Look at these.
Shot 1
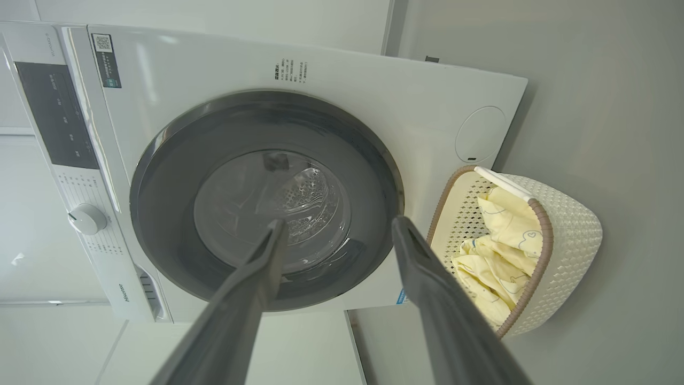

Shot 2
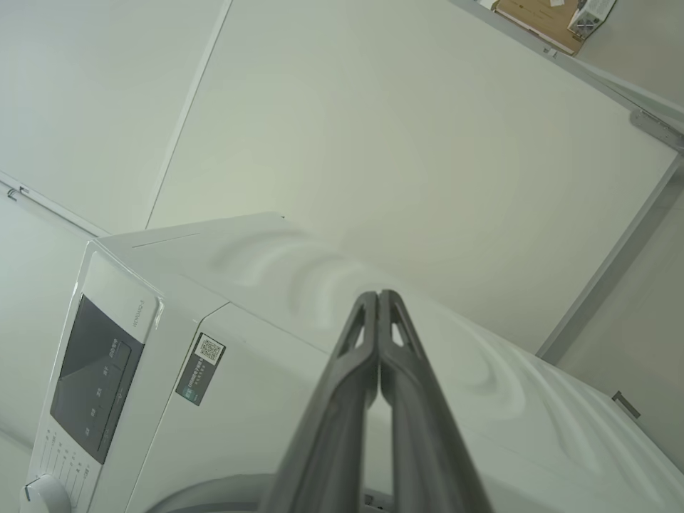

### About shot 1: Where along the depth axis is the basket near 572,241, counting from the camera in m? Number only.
0.324

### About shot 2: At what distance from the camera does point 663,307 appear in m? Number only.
0.664

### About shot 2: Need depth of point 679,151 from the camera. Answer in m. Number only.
0.726

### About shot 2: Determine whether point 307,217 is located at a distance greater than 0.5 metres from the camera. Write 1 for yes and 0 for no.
1

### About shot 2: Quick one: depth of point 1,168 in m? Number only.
0.890

